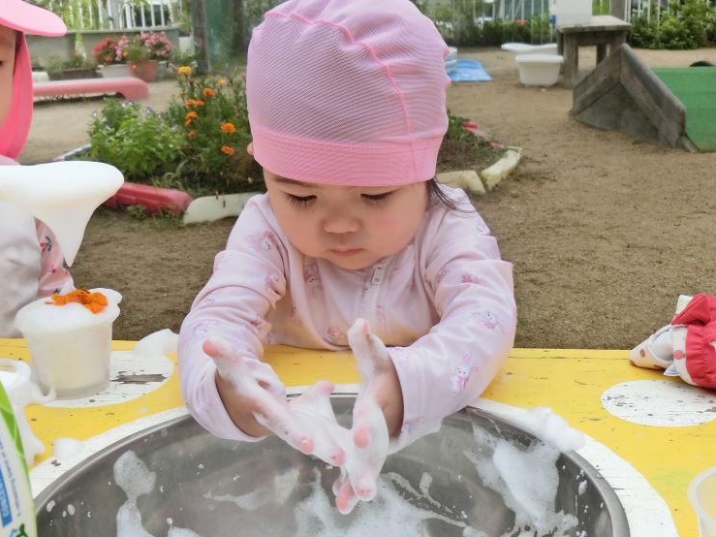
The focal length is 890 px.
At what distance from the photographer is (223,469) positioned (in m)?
1.30

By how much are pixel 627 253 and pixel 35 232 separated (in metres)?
3.28

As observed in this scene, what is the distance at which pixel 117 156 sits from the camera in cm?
591

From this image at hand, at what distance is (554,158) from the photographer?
673 cm

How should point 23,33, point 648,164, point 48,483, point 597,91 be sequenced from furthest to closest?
1. point 597,91
2. point 648,164
3. point 23,33
4. point 48,483

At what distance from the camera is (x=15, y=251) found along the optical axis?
1.94 metres

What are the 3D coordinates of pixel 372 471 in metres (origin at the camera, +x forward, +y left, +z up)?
(0.99, -0.02, -0.23)

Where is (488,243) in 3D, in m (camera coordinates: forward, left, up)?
(1.47, -0.22, 0.04)

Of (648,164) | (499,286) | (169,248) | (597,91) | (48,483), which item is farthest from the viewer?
(597,91)

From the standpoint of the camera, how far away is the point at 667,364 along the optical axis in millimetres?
1341

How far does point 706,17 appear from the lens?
13.5m

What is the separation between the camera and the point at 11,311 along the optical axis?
193cm

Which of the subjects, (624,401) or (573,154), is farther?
(573,154)

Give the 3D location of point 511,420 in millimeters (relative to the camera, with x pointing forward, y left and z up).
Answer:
(1216, -210, -208)

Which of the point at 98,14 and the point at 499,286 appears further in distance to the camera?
the point at 98,14

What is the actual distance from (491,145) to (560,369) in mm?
5448

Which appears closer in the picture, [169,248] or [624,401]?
[624,401]

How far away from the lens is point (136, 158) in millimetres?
5834

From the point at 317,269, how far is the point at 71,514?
598 millimetres

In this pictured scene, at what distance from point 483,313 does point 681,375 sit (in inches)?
11.9

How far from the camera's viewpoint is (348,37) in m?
1.19

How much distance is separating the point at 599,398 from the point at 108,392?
28.9 inches

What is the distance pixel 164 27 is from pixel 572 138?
855 centimetres
